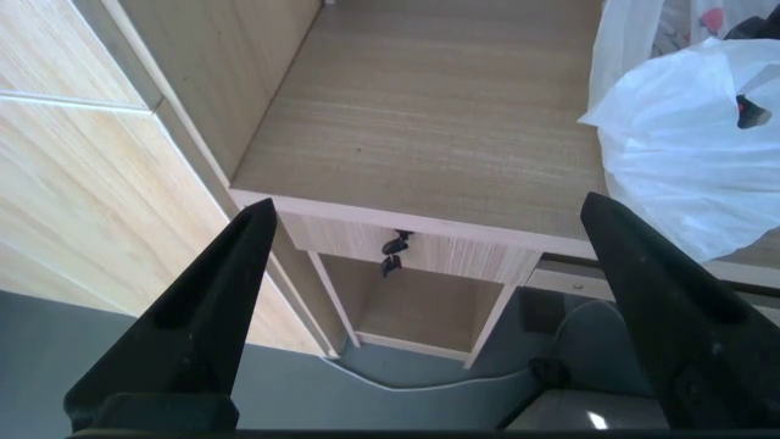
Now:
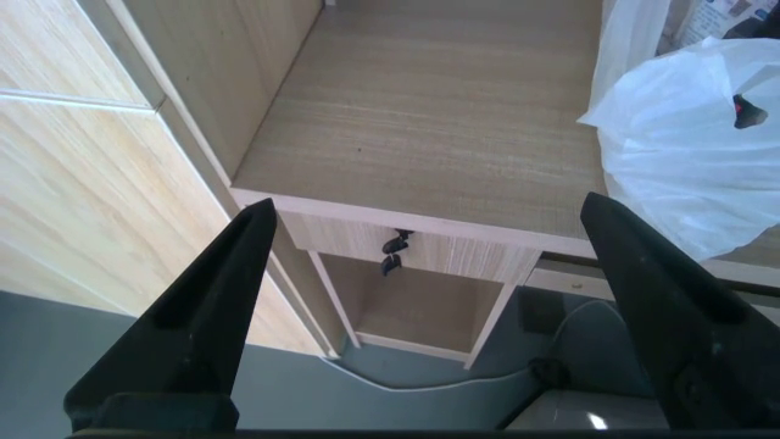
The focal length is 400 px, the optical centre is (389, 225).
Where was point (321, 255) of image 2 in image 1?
[320, 256]
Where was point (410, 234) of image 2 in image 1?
[410, 235]
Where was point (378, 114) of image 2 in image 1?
[377, 113]
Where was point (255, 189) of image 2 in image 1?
[254, 190]
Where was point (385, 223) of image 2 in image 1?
[385, 224]
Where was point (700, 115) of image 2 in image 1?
[702, 115]
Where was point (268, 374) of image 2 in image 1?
[268, 374]
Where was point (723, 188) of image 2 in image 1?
[725, 188]
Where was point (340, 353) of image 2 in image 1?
[340, 352]
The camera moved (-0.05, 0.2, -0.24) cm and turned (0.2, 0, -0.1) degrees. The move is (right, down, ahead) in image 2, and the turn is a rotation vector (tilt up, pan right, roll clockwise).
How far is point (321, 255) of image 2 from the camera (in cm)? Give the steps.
Same point in image 1: (320, 256)
Lens distortion: small
Corrected for the turn = (320, 256) rotated by (-0.2, 0, 0.1) degrees = (320, 257)
Parallax in y = 257 - 255 = 2 px, too small to triangulate
Estimated depth ≈ 56.5 cm
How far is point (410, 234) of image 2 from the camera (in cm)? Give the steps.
Same point in image 1: (410, 235)
Lens distortion: small
Corrected for the turn = (410, 235) rotated by (-0.2, 0, 0.1) degrees = (410, 236)
Parallax in y = 236 - 234 = 2 px, too small to triangulate
Estimated depth ≈ 41.6 cm
